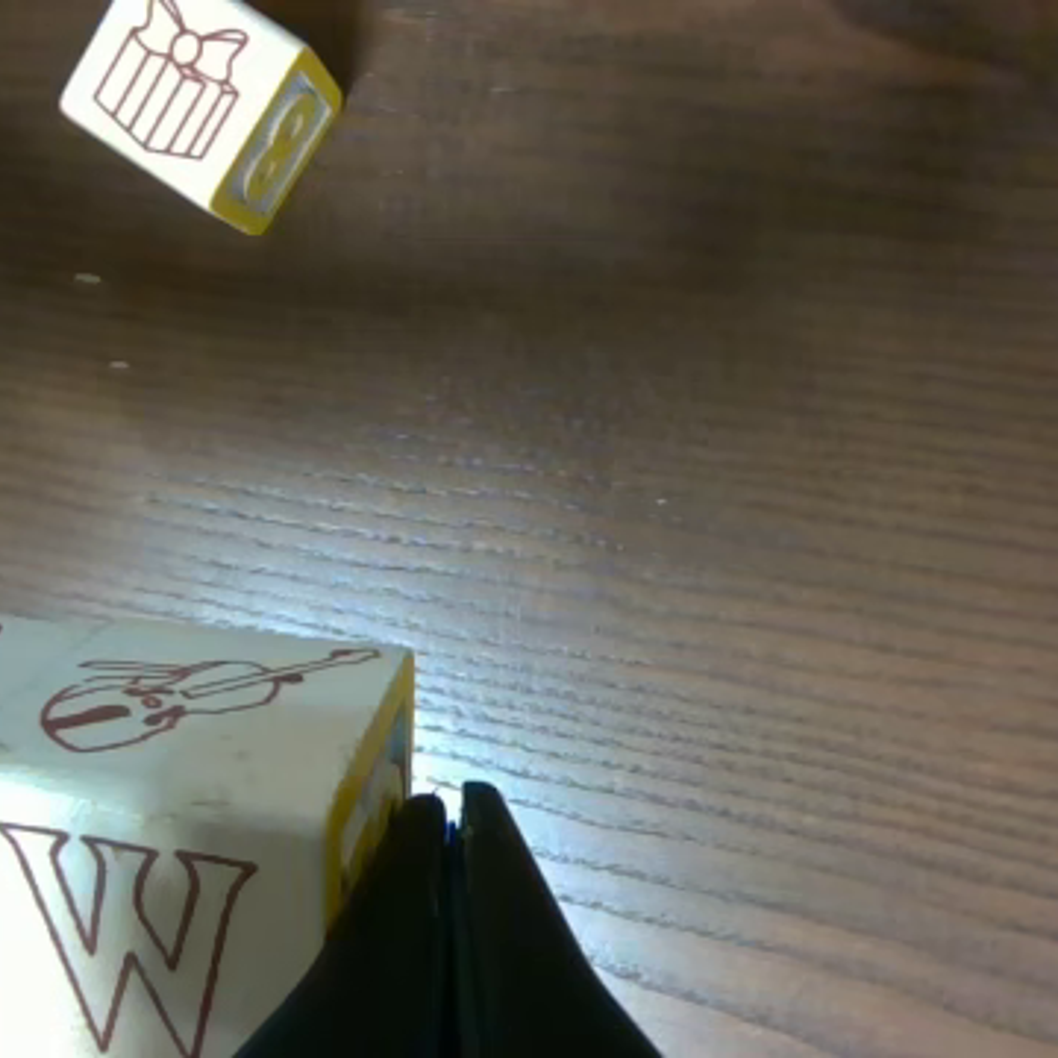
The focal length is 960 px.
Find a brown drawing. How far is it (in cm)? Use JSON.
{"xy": [168, 92], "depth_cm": 15.0}
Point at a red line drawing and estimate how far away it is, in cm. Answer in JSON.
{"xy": [121, 706], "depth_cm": 9.0}
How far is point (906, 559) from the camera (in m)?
0.170
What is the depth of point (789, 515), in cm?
17.2
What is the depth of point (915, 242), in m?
0.164
